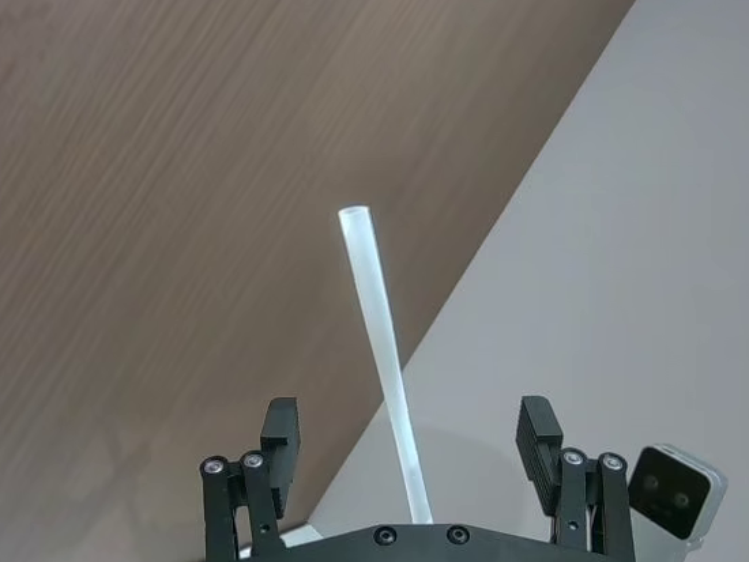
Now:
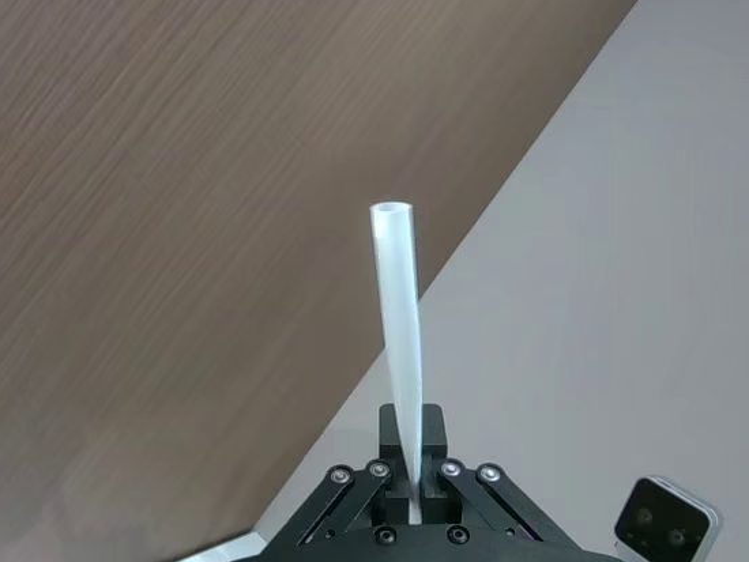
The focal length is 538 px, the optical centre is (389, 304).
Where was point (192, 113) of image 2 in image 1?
[210, 142]
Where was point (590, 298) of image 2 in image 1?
[619, 281]
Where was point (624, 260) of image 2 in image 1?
[652, 241]
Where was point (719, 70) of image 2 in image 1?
[740, 40]
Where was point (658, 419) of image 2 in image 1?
[696, 398]
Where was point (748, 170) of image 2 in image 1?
out of view
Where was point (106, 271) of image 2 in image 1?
[148, 286]
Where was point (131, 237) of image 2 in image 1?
[166, 254]
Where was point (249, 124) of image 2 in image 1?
[263, 145]
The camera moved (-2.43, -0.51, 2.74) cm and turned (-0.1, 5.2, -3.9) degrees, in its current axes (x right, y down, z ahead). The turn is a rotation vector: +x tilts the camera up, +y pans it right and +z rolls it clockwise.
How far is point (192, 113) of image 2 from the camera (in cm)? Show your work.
Same point in image 1: (210, 142)
Lens distortion: small
Without the rotation = (210, 142) rotated by (0.1, -5.2, 3.9) degrees = (166, 121)
Shift in x = 166 - 192 = -26 px
Pixels from centre = 166 - 389 = -223 px
Depth = (focal length × move right - pixels from centre × move ahead) / shift = (538 × (-2.43) - (-223) × 2.74) / (-26) = (-1307.34 - (-611.02)) / (-26) = -696.32 / (-26) = 26.8 cm
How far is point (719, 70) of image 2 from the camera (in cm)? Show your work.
Same point in image 1: (740, 40)
Lens distortion: small
Without the rotation = (740, 40) rotated by (0.1, -5.2, 3.9) degrees = (690, 75)
Shift in x = 690 - 719 = -29 px
Pixels from centre = 690 - 389 = 301 px
Depth = (focal length × move right - pixels from centre × move ahead) / shift = (538 × (-2.43) - 301 × 2.74) / (-29) = (-1307.34 - 824.74) / (-29) = -2132.08 / (-29) = 73.5 cm
